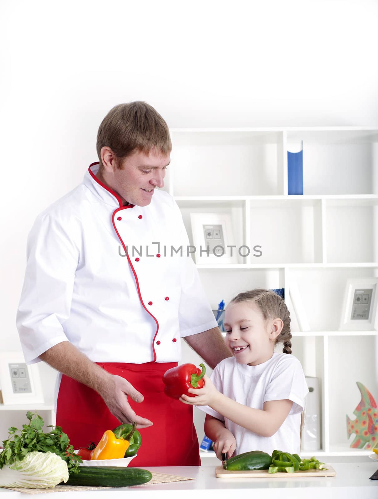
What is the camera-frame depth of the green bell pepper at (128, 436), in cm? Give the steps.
Edge pixels: (121, 424), (135, 455)
True span across the line of sight ≈ 6.2 cm
Apparent span = √((135 - 121)² + (455 - 424)²) = 34 px
Focal length ≈ 1200 px
Depth = focal length · true span / apparent span = 1200 · 6.2 / 34 = 218.8 cm
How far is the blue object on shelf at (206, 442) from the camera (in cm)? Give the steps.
Edge pixels: (207, 437), (201, 450)
True span across the line of sight ≈ 4.6 cm
Apparent span = √((207 - 201)² + (450 - 437)²) = 14 px
Depth = focal length · true span / apparent span = 1200 · 4.6 / 14 = 394.3 cm
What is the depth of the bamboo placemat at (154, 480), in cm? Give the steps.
Edge pixels: (17, 492), (179, 475)
True span across the line of sight ≈ 28.7 cm
Apparent span = √((179 - 17)² + (492 - 475)²) = 163 px
Depth = focal length · true span / apparent span = 1200 · 28.7 / 163 = 211.3 cm
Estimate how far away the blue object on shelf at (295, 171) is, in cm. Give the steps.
Edge pixels: (301, 141), (301, 195)
True span across the line of sight ≈ 17.2 cm
Apparent span = 195 - 141 = 54 px
Depth = focal length · true span / apparent span = 1200 · 17.2 / 54 = 382.2 cm
